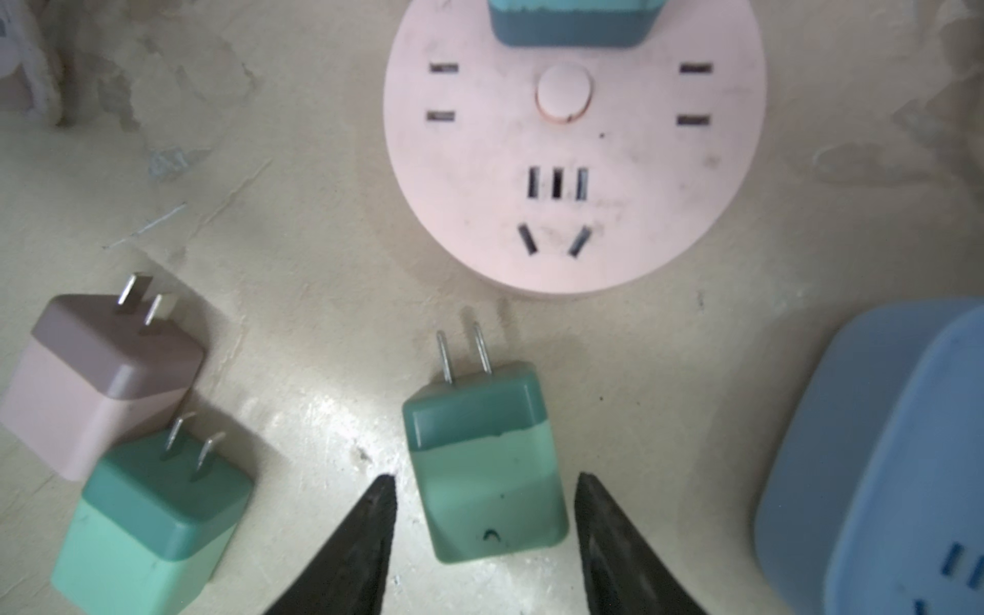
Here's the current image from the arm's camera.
Question: Compare the two-tone green plug @ (484,456) and the round pink power strip @ (575,160): which one is closer to the gripper's fingertips?
Answer: the two-tone green plug

Question: If the blue power strip @ (879,464) were picked up and set down at the two-tone green plug @ (484,456), which way would it have moved across the image: left or right?
Answer: left

Question: Looking through the camera, how would the teal plug @ (570,20) have to move, left/right, up/down and forward/back, to end up at the round pink power strip @ (575,160)? A rough figure will do.
Answer: 0 centimetres right, 3 centimetres down, 1 centimetre forward

Question: The blue power strip @ (879,464) won't move. To reach it, does the round pink power strip @ (575,160) go up or down in the image?
Answer: down

